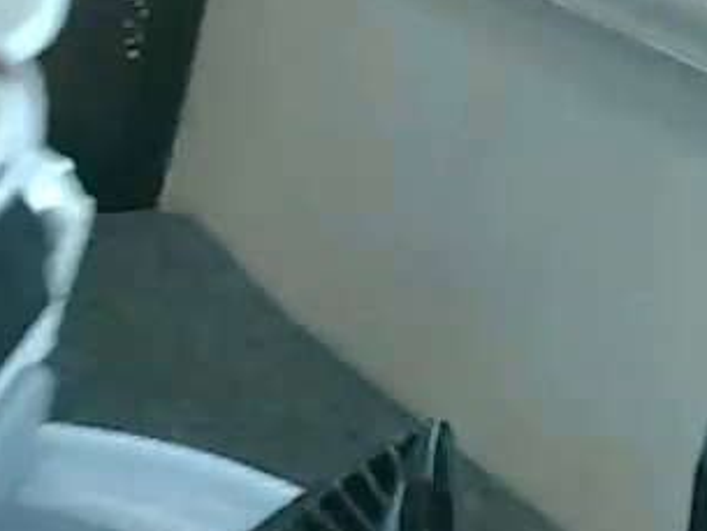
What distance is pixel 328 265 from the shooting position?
618mm

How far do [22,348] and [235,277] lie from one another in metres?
0.528

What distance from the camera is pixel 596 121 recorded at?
0.459 metres

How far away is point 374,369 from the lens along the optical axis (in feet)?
1.958

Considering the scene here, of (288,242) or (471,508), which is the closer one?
(471,508)

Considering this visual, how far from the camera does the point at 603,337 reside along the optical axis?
0.478m

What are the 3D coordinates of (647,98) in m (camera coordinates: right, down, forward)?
(0.125, -0.072, 0.435)

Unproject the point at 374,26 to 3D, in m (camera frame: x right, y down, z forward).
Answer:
(0.011, -0.127, 0.560)

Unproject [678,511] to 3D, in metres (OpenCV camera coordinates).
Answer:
(0.146, 0.112, 0.460)

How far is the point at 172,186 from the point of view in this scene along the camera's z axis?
28.80 inches

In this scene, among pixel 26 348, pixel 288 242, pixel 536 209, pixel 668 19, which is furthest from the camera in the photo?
pixel 288 242

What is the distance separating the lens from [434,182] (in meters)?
0.547

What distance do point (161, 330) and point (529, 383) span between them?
0.211 metres

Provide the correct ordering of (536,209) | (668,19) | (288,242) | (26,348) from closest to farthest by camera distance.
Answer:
1. (26,348)
2. (668,19)
3. (536,209)
4. (288,242)

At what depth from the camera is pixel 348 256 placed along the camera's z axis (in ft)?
1.986

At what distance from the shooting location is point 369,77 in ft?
1.874

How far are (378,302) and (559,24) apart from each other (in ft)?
0.653

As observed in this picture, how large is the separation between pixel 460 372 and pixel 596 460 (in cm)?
9.2

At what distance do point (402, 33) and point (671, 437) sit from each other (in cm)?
24.6

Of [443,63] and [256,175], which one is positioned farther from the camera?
[256,175]

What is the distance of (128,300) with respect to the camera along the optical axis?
0.621 meters

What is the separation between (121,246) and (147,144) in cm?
9.0

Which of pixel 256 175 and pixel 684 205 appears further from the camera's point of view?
pixel 256 175
